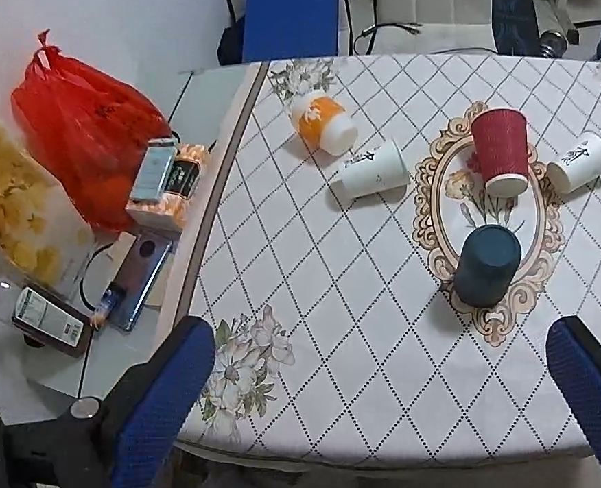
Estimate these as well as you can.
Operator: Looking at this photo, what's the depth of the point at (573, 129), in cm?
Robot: 58.5 centimeters
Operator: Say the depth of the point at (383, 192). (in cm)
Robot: 61.1 centimeters
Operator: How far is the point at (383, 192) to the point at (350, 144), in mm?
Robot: 100 millimeters
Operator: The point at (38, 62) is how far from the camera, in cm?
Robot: 51.7 centimeters
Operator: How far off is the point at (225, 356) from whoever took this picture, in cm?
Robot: 54.6 centimeters
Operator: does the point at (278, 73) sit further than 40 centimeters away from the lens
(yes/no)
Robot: yes
